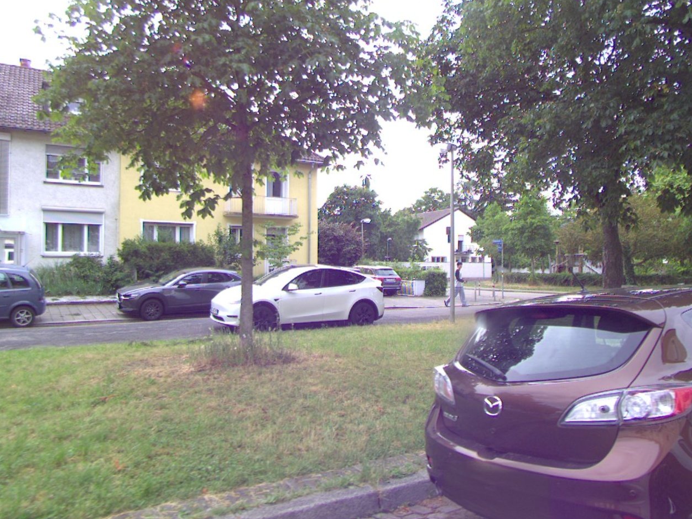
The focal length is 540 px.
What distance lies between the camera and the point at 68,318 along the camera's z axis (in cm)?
1610

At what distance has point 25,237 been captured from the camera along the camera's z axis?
72.1 ft

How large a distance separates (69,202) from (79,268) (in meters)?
3.12

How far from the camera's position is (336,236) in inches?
1475

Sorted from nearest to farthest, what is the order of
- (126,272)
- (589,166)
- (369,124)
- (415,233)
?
(369,124), (589,166), (126,272), (415,233)

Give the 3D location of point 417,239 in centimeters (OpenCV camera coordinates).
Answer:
(840, -232, 6426)

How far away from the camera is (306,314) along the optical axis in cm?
1363

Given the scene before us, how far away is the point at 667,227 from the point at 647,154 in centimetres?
2736

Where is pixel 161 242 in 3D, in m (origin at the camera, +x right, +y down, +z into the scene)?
(-7.15, -0.66, 20.89)

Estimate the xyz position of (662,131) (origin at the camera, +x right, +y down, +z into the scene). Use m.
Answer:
(5.81, -2.27, 10.15)

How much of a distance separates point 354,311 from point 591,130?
7116 millimetres

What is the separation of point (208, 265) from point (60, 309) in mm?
6302

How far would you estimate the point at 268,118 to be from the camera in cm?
724

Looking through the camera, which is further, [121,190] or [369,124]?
[121,190]

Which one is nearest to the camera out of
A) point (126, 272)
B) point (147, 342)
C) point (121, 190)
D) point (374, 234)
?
point (147, 342)

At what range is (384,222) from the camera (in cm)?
6319

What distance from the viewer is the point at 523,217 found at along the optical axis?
40341 mm

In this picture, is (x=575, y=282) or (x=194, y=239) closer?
(x=194, y=239)

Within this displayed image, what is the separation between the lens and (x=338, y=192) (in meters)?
57.0

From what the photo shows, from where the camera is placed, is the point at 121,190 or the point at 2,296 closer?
the point at 2,296

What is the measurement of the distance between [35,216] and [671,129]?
22343 mm

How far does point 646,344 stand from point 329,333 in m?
8.69

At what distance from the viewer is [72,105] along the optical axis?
24.2 feet
